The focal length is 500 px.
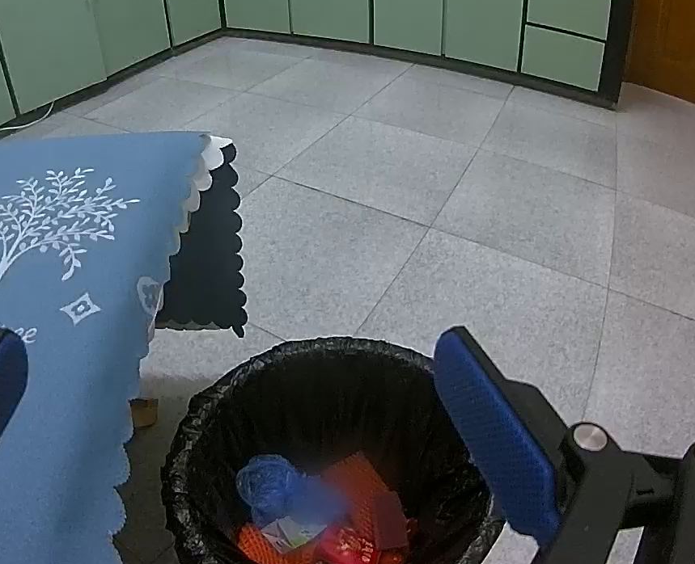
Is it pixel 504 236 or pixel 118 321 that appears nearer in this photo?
pixel 118 321

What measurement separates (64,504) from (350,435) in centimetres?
44.7

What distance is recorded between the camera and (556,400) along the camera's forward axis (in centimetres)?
85.3

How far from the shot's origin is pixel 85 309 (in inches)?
12.53

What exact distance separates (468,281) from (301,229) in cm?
42.5

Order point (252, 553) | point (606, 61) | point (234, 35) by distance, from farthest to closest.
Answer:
point (234, 35) > point (606, 61) > point (252, 553)

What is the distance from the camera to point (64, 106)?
1.793m

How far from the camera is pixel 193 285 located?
0.714 m

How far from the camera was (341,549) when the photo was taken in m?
0.547

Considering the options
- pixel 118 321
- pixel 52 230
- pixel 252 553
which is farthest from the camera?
pixel 252 553

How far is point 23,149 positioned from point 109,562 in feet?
1.634

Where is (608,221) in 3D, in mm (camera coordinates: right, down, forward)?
(744, -132, 1250)

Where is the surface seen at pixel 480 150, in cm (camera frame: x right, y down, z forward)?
(43.7, -39.9, 151.4)

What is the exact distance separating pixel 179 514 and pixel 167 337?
1.912ft

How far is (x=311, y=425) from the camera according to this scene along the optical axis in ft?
2.026

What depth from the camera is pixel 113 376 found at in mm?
294

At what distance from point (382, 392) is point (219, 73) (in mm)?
1895

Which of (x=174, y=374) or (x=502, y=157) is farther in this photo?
(x=502, y=157)

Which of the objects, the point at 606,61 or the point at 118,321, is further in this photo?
the point at 606,61

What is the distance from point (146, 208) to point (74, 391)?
7.84 inches

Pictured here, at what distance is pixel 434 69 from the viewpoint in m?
2.033

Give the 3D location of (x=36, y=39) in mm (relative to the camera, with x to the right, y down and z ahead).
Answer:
(-1203, -939, 1492)

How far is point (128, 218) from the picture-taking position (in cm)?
39.8
